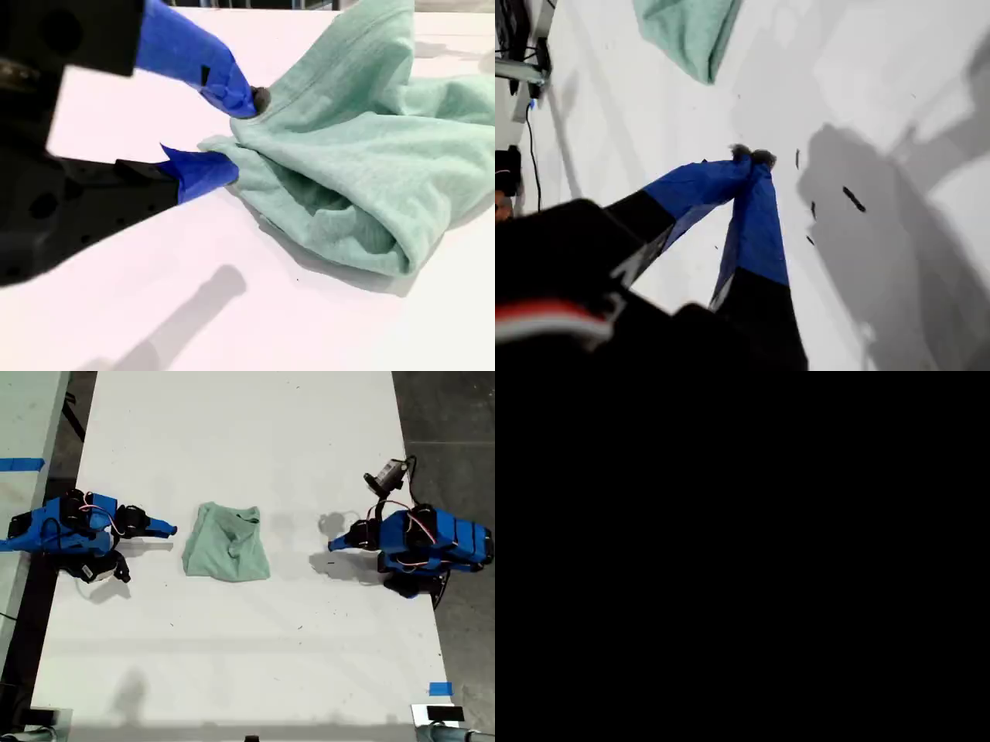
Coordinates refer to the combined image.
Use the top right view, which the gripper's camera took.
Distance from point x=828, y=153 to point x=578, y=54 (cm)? It comes to 40 cm.
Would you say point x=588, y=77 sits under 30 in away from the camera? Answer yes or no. Yes.
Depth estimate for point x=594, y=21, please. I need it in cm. Around 43 cm.
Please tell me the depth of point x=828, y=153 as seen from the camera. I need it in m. Maybe 0.21 m.
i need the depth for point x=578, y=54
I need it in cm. Approximately 48 cm.
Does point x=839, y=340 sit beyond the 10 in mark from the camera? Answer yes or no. No.
